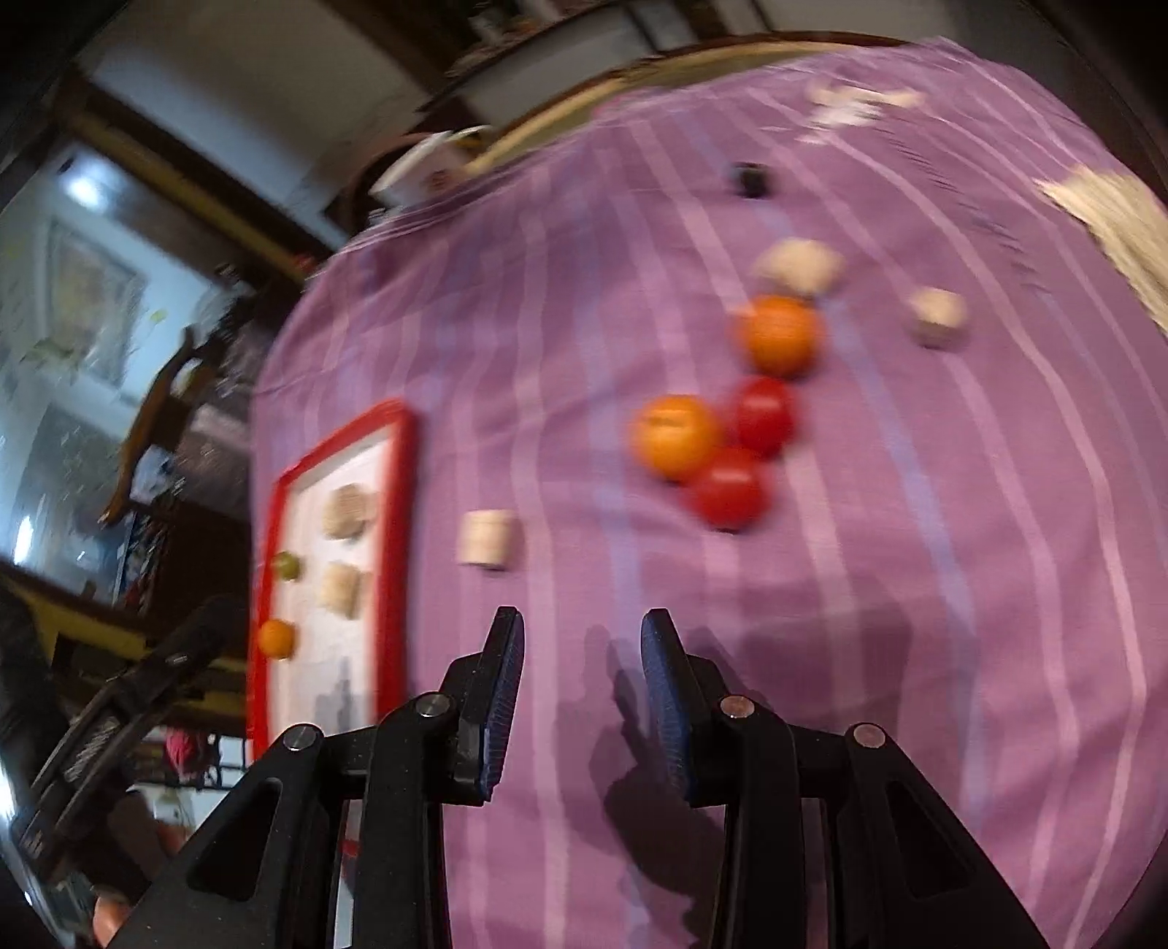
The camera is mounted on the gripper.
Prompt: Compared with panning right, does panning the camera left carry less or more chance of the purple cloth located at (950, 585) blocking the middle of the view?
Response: less

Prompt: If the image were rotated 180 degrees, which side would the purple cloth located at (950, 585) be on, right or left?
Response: left

